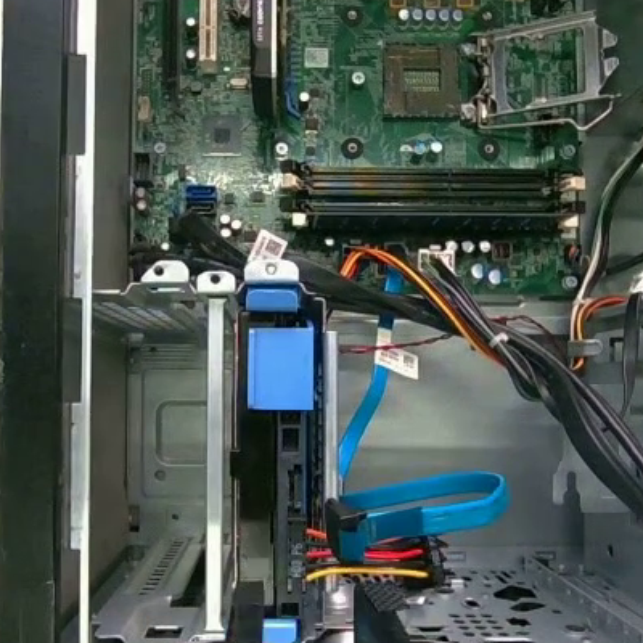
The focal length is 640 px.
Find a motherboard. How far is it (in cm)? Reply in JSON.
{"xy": [404, 118], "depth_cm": 34.9}
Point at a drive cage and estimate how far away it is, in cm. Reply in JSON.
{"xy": [282, 439], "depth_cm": 20.9}
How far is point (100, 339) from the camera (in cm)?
30.0
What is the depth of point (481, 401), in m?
0.363
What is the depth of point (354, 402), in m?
0.356
